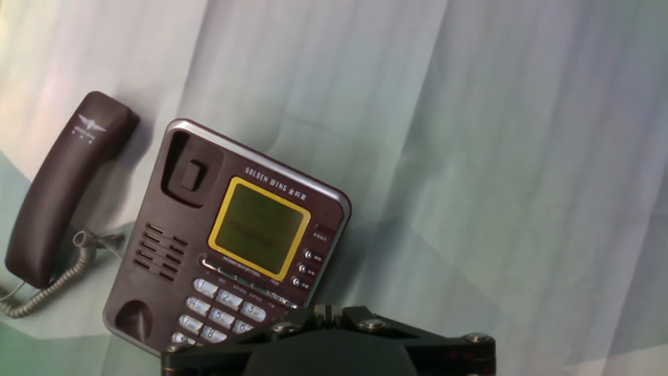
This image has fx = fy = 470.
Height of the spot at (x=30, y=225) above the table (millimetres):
32
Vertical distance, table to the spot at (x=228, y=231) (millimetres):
53
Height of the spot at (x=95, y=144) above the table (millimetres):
33
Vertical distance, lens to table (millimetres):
434
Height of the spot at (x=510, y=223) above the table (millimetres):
0
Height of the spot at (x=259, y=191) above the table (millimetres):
63
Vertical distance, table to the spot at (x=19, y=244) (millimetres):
29
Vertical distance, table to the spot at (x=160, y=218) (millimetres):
49
